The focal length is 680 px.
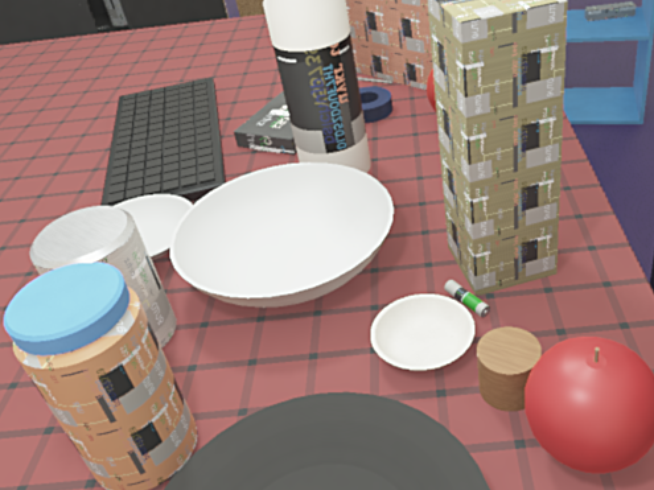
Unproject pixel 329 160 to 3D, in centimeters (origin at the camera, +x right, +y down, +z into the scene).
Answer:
(0.4, -8.7, 69.5)

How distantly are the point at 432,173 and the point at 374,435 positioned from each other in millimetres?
336

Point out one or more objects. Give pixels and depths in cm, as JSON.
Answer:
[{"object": "bowl", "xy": [282, 234], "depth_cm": 65.4}, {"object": "box", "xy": [500, 126], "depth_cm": 45.4}, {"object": "battery", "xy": [467, 299], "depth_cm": 53.1}, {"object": "cylinder", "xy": [506, 366], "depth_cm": 43.3}]

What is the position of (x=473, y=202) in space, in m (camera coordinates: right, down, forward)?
(0.108, -0.031, 0.488)

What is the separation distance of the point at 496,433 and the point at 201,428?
205 mm

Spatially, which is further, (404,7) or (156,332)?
(404,7)

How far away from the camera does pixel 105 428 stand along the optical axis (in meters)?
0.414

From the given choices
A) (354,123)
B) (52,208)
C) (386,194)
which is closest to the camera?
(386,194)

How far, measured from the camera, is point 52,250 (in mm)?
502

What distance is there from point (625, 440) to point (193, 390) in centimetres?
30.8

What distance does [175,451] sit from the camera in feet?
1.482

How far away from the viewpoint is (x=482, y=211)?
19.47 inches

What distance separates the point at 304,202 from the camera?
0.667 meters

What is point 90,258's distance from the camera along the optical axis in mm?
490

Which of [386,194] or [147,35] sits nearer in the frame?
[386,194]

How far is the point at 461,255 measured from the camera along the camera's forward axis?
0.556 metres

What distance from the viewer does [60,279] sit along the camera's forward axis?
411 mm

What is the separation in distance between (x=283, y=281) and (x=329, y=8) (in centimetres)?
24.9
